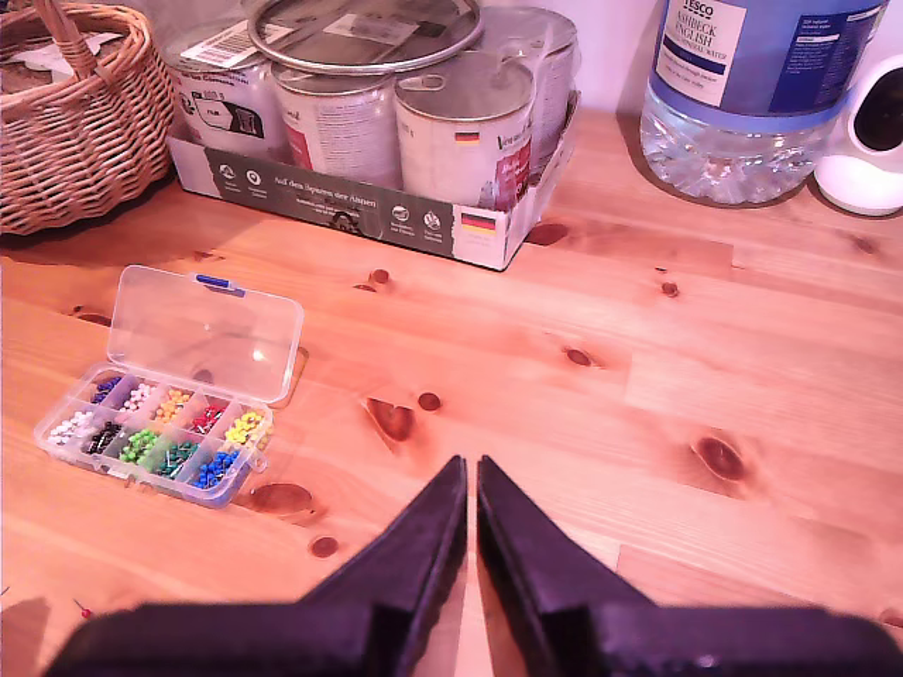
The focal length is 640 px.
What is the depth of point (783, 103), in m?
0.462
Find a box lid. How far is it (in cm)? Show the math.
Position in the image: (220, 334)
Opposite edges: (114, 310), (295, 352)
Apparent span = sqrt((295 - 114)^2 + (352 - 310)^2) = 186 px
Physical span: about 11.9 cm
Depth = focal length * physical span / apparent span = 640 * 11.9 / 186 = 40.9 cm
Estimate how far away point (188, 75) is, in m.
0.481
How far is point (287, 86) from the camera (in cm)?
45.0
